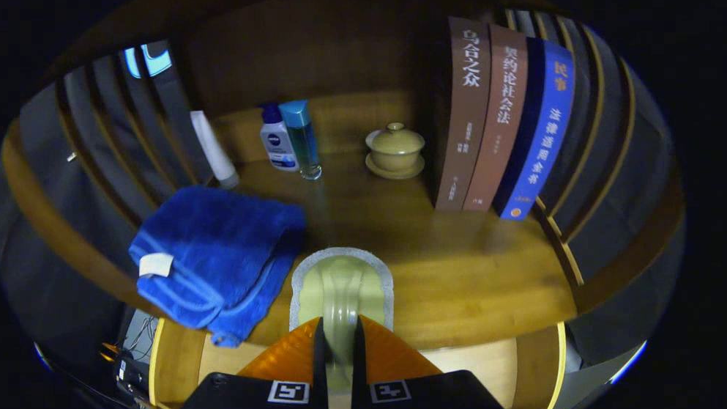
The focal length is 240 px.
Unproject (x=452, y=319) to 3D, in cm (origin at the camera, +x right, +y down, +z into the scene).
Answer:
(8.6, 11.9, 18.8)

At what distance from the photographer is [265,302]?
0.653 ft

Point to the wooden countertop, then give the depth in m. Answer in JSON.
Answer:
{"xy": [468, 273], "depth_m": 0.224}

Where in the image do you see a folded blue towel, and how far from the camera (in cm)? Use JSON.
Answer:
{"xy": [211, 257], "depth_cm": 18.6}

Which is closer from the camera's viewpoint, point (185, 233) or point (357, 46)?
point (185, 233)

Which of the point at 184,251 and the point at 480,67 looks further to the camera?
the point at 184,251

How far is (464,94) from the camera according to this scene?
0.183 metres

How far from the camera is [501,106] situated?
183 millimetres

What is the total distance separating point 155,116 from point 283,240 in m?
0.286

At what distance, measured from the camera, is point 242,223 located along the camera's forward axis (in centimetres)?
21.6

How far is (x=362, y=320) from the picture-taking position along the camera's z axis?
118 mm

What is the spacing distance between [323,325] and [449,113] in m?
0.224

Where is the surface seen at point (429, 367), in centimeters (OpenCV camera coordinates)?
(2.8, 7.1, 7.0)

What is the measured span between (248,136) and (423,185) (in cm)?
30.9

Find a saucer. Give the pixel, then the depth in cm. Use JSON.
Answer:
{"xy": [396, 175], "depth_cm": 33.0}

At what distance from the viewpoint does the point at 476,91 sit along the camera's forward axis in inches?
6.99

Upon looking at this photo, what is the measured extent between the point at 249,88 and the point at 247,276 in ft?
1.068

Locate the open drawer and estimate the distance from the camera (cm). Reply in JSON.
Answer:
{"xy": [490, 364], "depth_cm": 21.8}

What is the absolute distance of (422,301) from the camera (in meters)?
0.206

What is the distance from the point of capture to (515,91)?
6.57 inches

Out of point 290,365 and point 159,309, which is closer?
point 290,365
